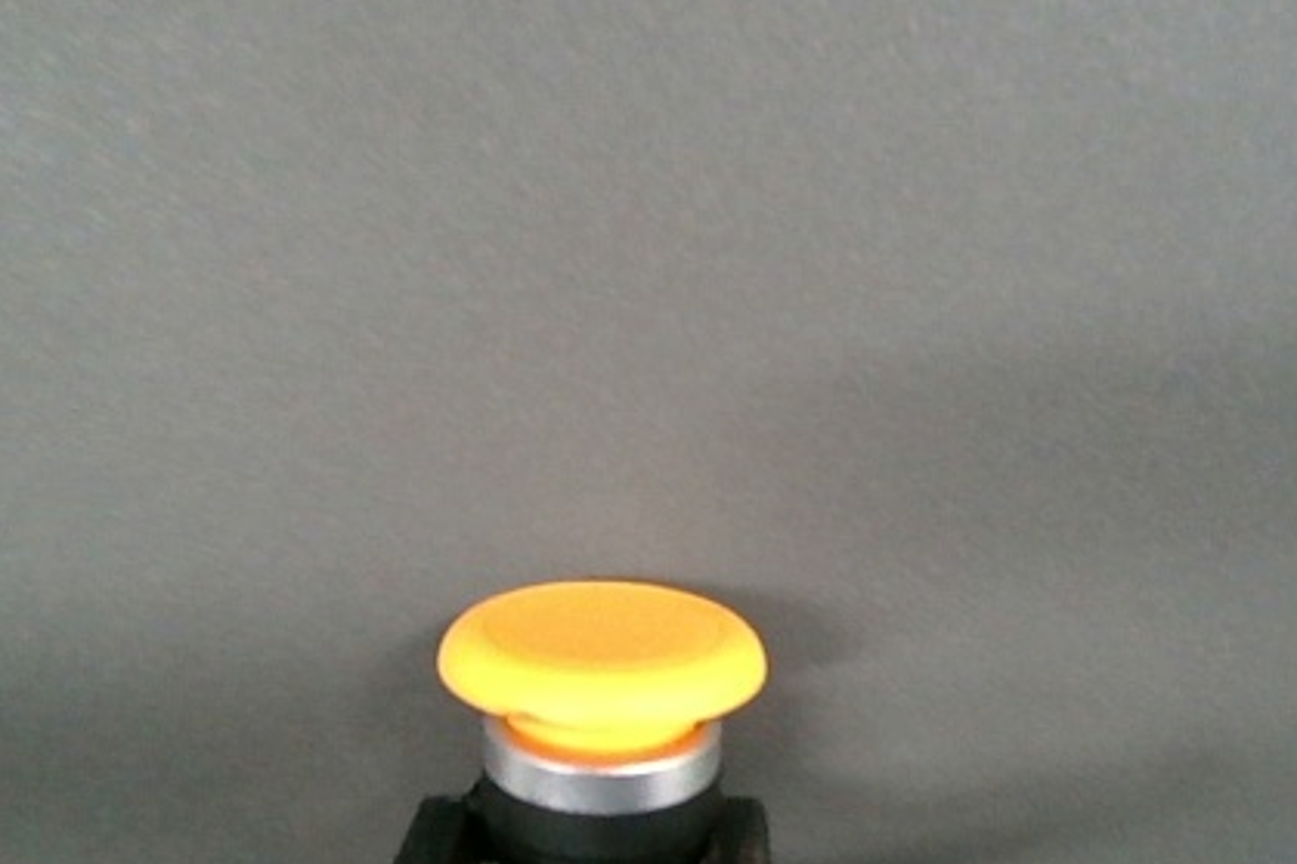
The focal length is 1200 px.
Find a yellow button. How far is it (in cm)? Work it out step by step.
Pixel: (605, 673)
Edge pixels: (441, 658), (762, 682)
Apparent span = sqrt((762 - 441)^2 + (682 - 658)^2) = 322 px
True span: about 3.8 cm
Distance = focal length * true span / apparent span = 1200 * 3.8 / 322 = 14.2 cm
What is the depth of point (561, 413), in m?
0.162
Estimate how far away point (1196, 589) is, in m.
0.167
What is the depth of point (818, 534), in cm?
16.6
